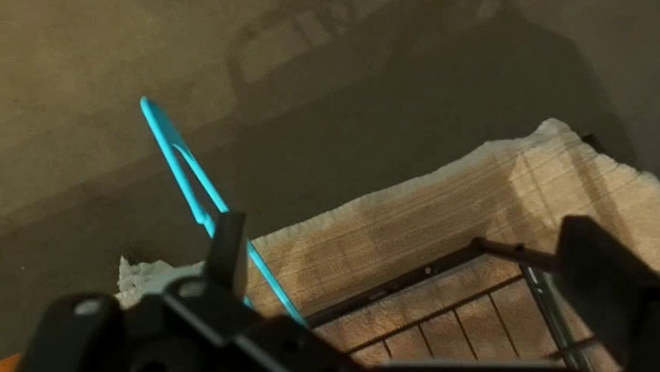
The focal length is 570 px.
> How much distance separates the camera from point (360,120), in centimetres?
roughly 139.1 centimetres
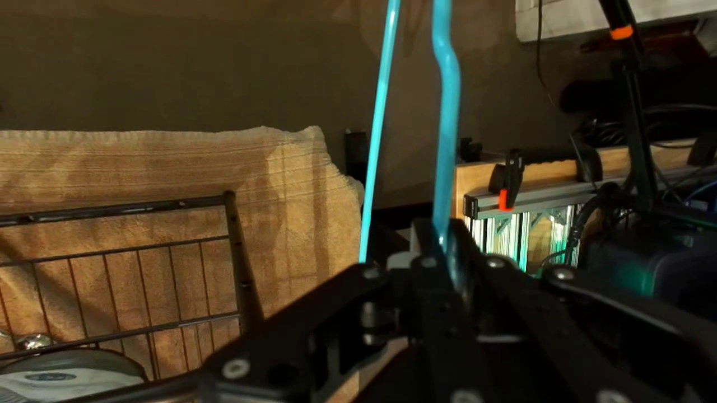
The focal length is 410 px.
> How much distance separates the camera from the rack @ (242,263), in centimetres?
roughly 33.9 centimetres
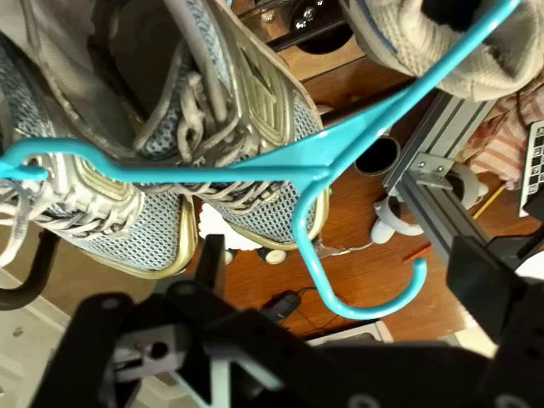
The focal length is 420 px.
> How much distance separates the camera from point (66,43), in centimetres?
roughly 18.9 centimetres
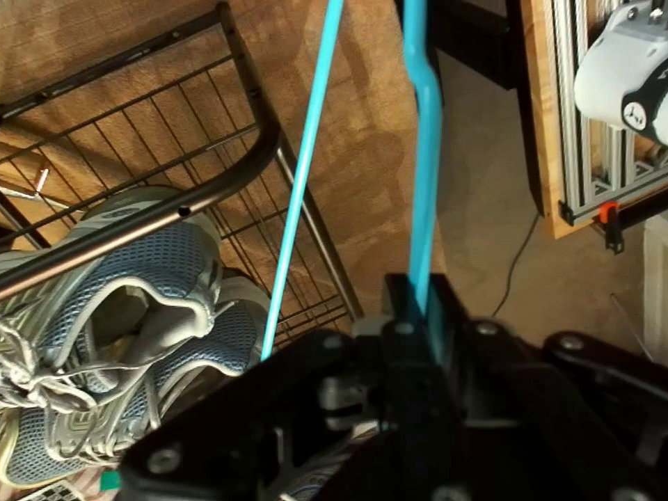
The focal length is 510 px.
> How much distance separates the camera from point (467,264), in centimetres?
roughly 211.6 centimetres
